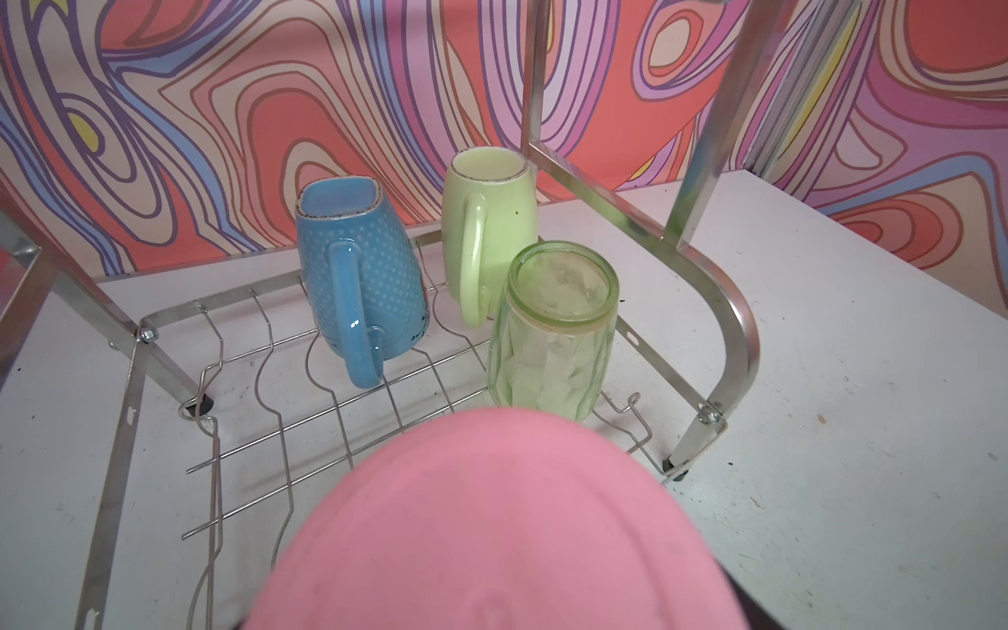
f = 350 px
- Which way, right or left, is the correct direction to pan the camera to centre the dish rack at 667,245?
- Right
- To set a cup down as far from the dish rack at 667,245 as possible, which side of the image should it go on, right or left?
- Left
